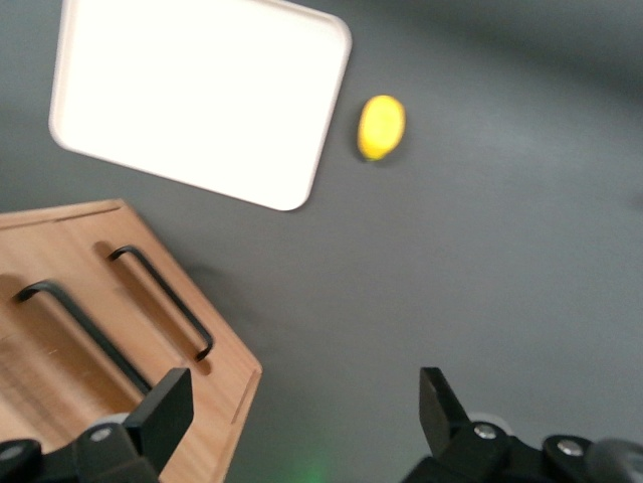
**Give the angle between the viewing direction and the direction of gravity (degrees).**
12 deg

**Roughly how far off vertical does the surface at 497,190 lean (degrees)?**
90 deg

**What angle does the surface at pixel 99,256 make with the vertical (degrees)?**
2 deg

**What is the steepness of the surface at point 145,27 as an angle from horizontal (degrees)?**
0 deg

